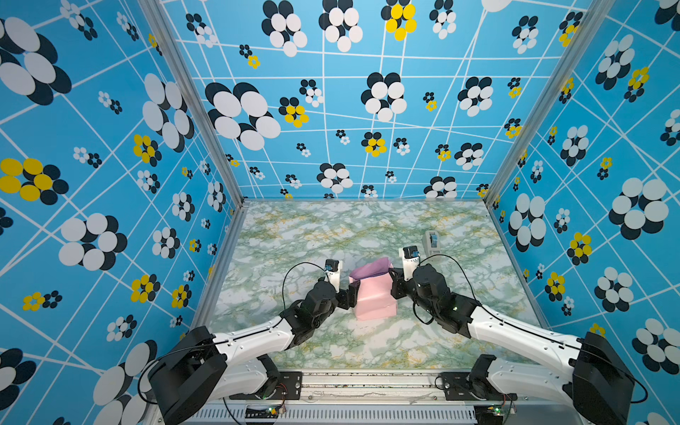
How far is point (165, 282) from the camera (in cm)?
78.3
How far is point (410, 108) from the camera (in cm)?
94.2
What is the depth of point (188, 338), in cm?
45.4
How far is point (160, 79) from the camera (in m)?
0.759
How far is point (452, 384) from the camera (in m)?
0.749
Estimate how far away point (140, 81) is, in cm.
69.1
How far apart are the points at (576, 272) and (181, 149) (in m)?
1.309
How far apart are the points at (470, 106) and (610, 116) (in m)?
0.373
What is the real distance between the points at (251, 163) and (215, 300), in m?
0.566
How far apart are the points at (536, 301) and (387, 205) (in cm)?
67.7
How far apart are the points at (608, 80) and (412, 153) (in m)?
0.587
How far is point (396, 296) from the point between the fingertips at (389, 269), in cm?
11.2
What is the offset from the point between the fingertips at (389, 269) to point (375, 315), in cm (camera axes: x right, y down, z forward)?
-3.8, 16.4, 5.5
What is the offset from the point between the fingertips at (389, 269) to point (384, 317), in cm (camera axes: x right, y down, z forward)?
-0.7, 17.3, 6.2
